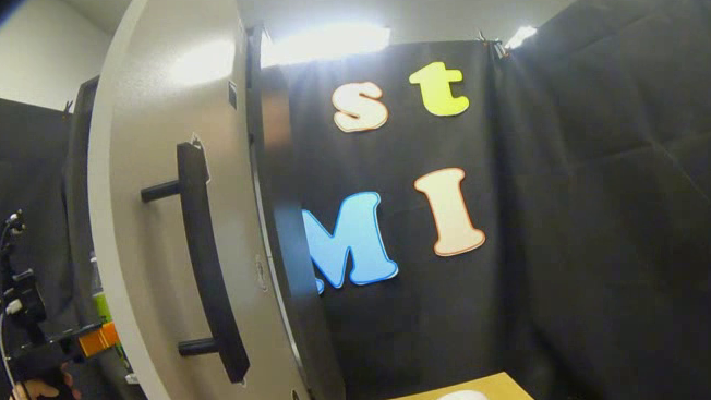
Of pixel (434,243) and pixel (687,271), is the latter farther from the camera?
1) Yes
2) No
2)
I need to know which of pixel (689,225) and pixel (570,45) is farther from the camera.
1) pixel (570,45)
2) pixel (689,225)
1)
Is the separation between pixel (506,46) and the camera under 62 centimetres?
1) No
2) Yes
1)
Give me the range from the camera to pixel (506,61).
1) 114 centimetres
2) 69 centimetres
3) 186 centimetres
1)
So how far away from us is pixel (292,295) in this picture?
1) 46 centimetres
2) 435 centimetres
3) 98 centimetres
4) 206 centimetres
1)
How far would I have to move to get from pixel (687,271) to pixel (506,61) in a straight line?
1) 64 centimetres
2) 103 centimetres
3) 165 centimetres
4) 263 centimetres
2)
